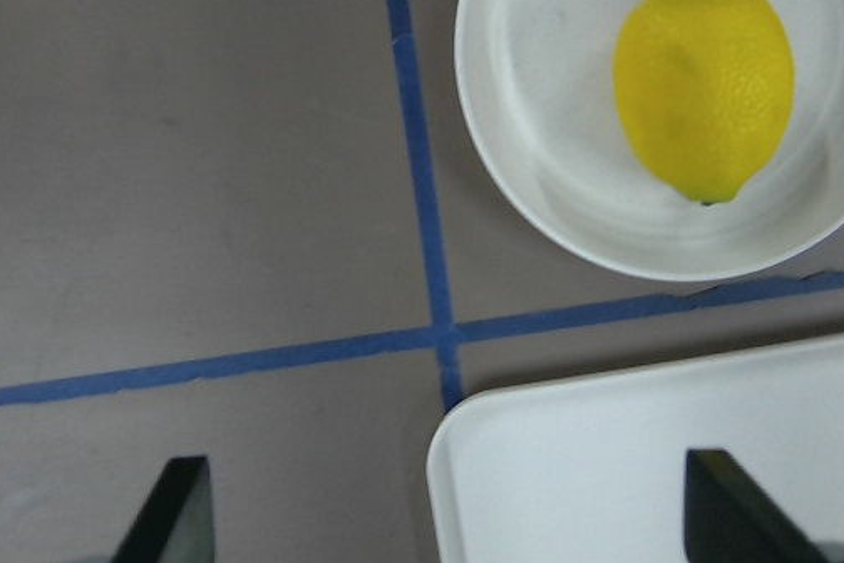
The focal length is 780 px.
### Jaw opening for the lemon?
My estimate is 0.072 metres.

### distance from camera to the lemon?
Somewhere near 0.280 metres.

